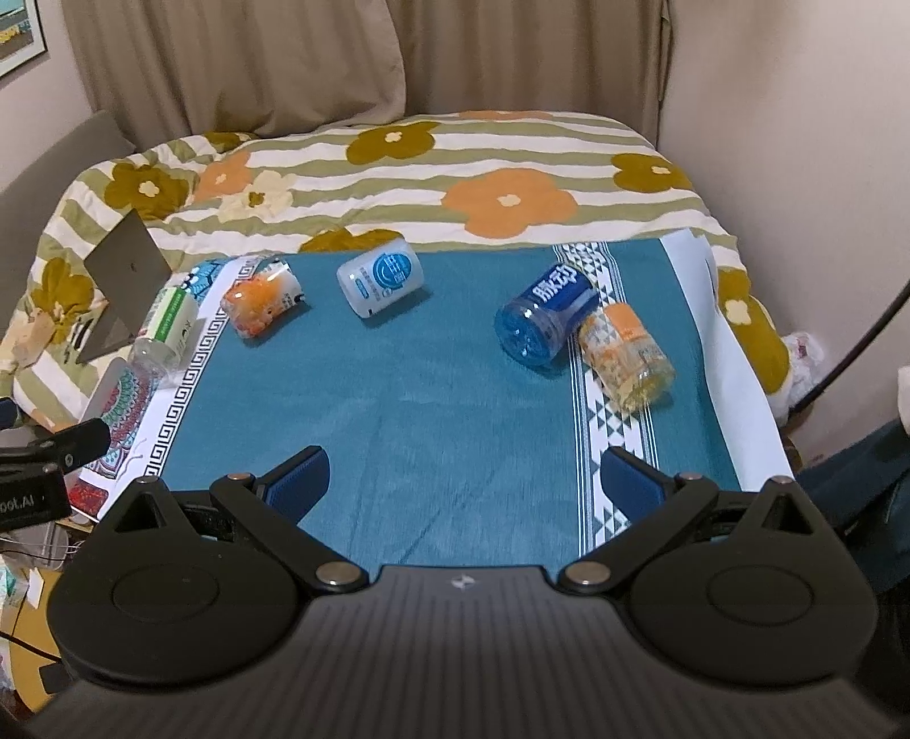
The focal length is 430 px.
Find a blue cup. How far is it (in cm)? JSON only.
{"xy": [545, 316], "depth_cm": 35.2}
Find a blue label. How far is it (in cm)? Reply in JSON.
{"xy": [383, 279], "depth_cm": 41.1}
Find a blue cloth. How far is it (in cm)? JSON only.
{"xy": [433, 410], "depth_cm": 37.1}
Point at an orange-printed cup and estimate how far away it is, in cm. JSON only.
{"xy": [263, 302], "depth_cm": 41.7}
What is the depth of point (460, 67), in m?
1.248
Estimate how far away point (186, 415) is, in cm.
38.1
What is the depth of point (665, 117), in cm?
119.6
